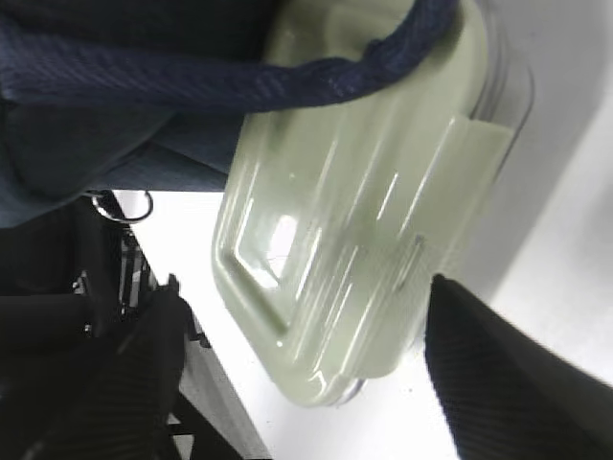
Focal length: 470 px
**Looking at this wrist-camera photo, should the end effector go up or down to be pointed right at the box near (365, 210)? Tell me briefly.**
It's up.

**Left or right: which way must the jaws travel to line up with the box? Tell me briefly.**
For the box, it's right.

